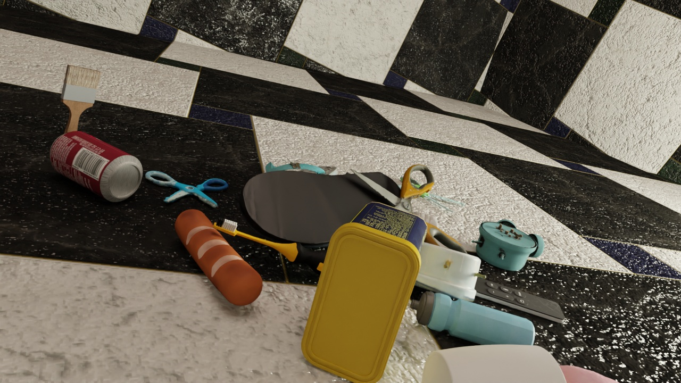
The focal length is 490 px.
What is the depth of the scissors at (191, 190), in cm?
71.4
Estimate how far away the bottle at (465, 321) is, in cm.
52.6
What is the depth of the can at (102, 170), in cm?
63.3
